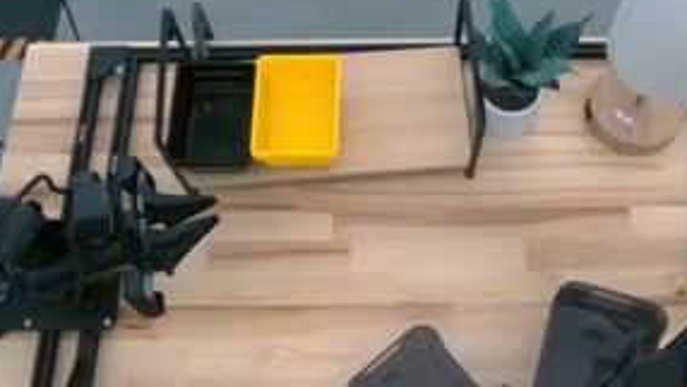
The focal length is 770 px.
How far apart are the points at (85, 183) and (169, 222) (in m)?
0.11
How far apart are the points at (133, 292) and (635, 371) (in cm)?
47.7
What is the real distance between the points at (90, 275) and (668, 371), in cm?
58.0
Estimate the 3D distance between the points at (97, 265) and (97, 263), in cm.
0.3
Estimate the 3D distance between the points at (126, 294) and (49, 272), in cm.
11.0
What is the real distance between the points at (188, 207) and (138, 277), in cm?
10.4
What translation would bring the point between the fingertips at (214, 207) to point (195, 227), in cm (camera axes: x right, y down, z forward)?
-1.5, 1.9, -2.0
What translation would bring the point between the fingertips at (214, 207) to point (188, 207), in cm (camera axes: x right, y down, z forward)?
-3.1, 0.1, 1.0
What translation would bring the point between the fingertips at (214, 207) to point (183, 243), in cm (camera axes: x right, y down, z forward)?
-3.1, 3.7, -0.9
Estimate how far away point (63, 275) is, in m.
0.79
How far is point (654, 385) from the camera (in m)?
0.69
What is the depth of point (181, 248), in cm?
80.4
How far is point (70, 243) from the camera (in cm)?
78.6
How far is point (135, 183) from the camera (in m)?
0.84
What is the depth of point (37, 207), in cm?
81.8
